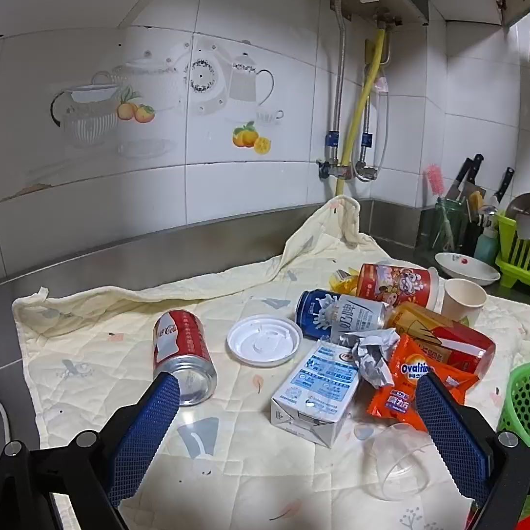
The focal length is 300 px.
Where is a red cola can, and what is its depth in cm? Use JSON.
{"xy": [184, 354], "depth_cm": 26.2}
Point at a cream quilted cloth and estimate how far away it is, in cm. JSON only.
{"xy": [246, 503], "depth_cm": 19.3}
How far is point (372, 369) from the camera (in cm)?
26.3
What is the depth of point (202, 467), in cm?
21.8
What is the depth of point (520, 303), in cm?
50.6
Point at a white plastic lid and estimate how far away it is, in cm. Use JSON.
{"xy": [264, 339], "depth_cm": 39.1}
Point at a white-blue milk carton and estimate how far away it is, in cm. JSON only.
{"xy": [317, 391], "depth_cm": 26.6}
